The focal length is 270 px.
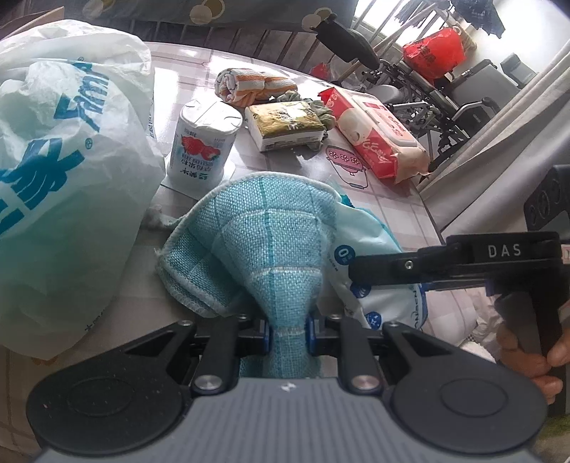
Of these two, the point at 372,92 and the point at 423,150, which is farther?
the point at 372,92

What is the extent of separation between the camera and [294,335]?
111 mm

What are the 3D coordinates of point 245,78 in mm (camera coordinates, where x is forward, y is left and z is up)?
(250, 46, 184)

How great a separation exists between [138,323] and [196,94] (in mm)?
272

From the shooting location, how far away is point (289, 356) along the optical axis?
108mm

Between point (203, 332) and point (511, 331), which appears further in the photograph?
point (511, 331)

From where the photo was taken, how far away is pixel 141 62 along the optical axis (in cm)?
12.0

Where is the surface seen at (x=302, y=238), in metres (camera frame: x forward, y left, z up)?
(0.129, -0.007, 0.004)

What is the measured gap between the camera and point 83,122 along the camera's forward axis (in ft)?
0.218

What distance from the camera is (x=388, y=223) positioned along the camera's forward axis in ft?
1.000

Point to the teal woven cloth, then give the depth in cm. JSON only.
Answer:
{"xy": [264, 249], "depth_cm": 12.1}

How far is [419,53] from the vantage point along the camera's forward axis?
0.883 meters

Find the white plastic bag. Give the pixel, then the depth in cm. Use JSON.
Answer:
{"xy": [61, 199], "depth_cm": 6.7}

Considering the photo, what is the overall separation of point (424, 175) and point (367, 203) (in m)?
0.144

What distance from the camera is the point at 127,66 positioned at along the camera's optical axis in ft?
0.355

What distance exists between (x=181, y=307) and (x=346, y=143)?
12.55 inches

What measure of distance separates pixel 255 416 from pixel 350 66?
5.355ft

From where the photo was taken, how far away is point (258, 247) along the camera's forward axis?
0.399 ft

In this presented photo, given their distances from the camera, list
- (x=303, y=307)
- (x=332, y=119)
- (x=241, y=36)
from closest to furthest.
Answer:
(x=303, y=307) → (x=332, y=119) → (x=241, y=36)
